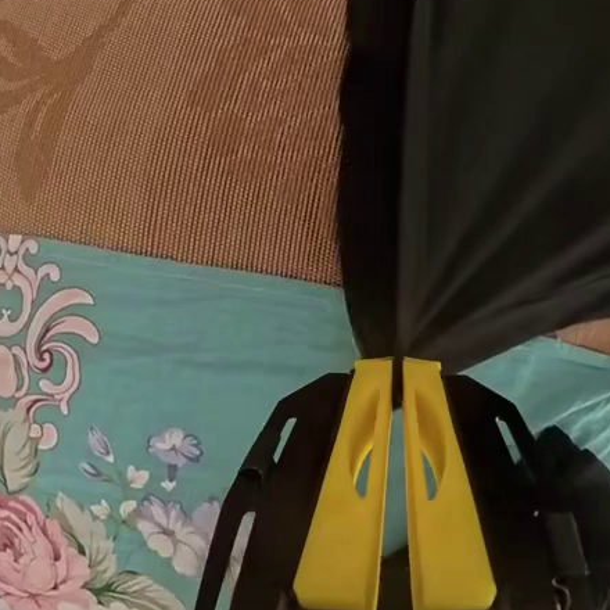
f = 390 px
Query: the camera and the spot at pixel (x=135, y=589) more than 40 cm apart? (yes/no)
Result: No.
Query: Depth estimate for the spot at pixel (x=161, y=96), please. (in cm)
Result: ~23 cm.
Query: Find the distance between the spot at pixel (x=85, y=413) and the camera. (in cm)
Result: ~23 cm.
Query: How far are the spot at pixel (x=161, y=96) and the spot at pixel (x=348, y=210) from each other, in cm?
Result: ~14 cm.
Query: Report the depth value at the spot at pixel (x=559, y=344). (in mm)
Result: ~270 mm.
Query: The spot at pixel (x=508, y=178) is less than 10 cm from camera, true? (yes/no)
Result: No.
